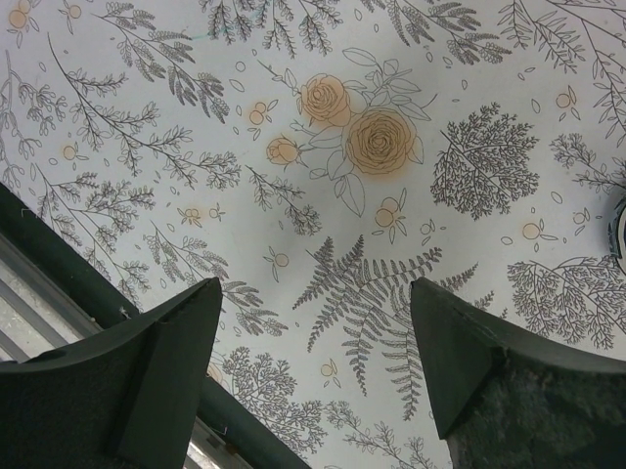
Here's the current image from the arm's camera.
What is the Euclidean distance between point (507, 83) and point (566, 264)?
A. 41 mm
B. 66 mm
C. 105 mm
=> C
Along the viewing direction, how far away is point (507, 83)?
A. 208 mm
B. 137 mm
=> A
Estimate depth: point (114, 109).
A. 243 mm
B. 138 mm
=> A
the depth at point (249, 437)?
A. 122 mm
B. 258 mm
C. 1154 mm
D. 545 mm
=> B
I need to know if point (606, 205) is closer than 300 mm to the camera.
A. Yes
B. No
=> A
What is the distance between the camera and point (566, 264)?
A. 2032 mm
B. 447 mm
C. 210 mm
D. 953 mm
=> C
how far away is point (163, 26) from the camera in this shot
A. 1110 mm
B. 234 mm
C. 510 mm
=> B
What depth does the camera see point (544, 413) at?
A. 61 mm
B. 118 mm
=> A
